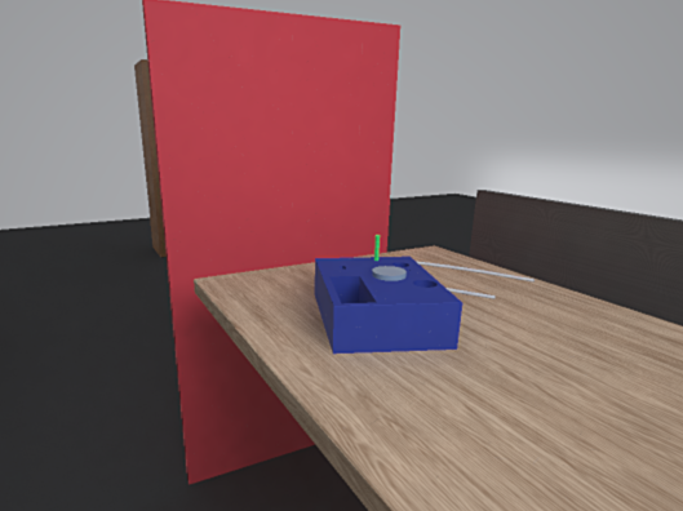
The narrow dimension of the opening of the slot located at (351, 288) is 0.045m.
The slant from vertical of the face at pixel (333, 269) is 89 deg.
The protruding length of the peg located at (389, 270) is 0.007m.
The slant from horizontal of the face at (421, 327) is 90 deg.
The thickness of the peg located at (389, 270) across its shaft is 0.049m.
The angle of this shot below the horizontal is 15 deg.
